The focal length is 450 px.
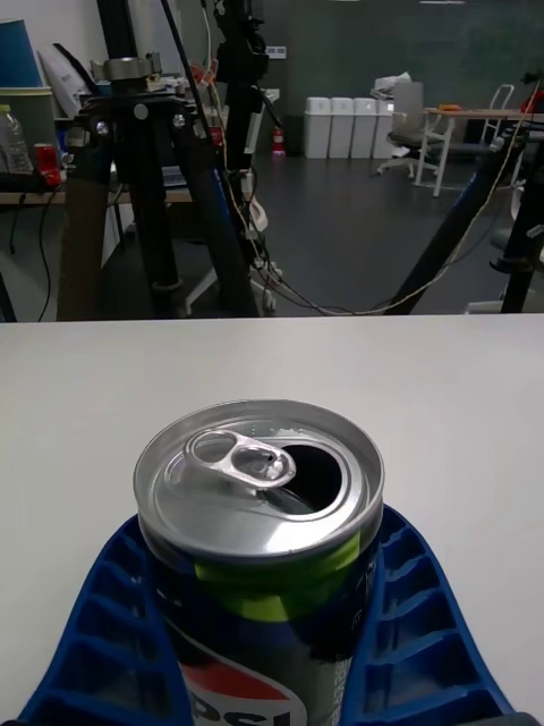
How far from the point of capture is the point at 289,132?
597.8 centimetres

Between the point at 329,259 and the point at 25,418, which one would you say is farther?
the point at 329,259

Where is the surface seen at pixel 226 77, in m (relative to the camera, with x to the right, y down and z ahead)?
(-0.053, -0.351, 0.537)

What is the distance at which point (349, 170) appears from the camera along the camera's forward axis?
5472 mm

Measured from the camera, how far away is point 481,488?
224 millimetres

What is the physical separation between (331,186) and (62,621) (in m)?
5.04

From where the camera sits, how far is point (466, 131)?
5.86 m

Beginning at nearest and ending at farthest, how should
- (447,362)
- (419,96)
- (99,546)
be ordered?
1. (99,546)
2. (447,362)
3. (419,96)

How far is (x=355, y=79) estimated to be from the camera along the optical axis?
5795mm

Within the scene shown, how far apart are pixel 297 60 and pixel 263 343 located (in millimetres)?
6594

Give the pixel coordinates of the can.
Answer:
(261,499)

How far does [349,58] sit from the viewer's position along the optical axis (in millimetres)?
5687

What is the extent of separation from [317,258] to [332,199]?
1.67 metres

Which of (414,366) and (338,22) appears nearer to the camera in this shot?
(414,366)

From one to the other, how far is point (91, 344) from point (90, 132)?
0.847ft

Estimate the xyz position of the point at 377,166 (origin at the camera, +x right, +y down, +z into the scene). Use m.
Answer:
(1.396, -2.571, 5.707)

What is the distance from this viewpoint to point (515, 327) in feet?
1.22

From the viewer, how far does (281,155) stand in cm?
618.1
